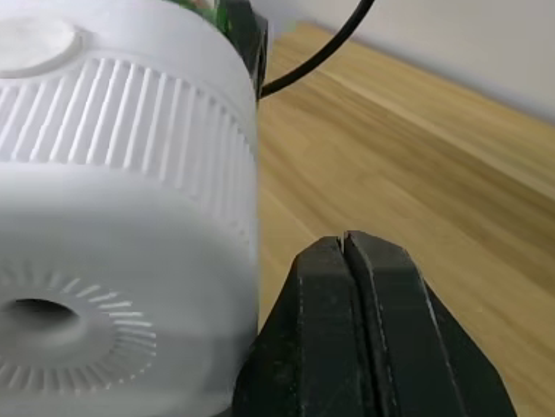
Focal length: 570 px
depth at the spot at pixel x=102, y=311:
2.8 inches
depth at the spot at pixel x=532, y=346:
13.4 inches
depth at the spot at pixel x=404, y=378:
2.4 inches
